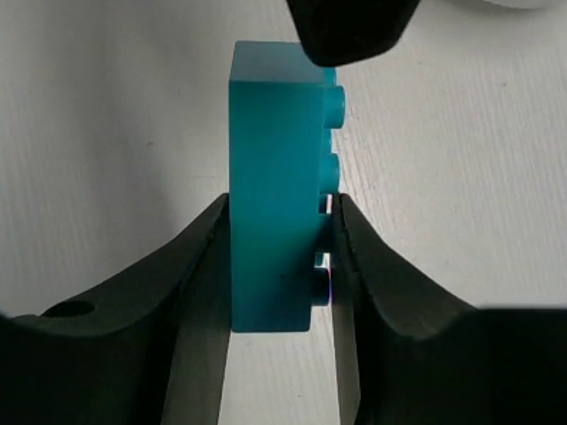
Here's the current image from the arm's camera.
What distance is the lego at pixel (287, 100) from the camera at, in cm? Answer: 11 cm
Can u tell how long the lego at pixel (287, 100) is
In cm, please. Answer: 7 cm
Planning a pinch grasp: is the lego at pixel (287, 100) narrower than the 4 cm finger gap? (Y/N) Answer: Y
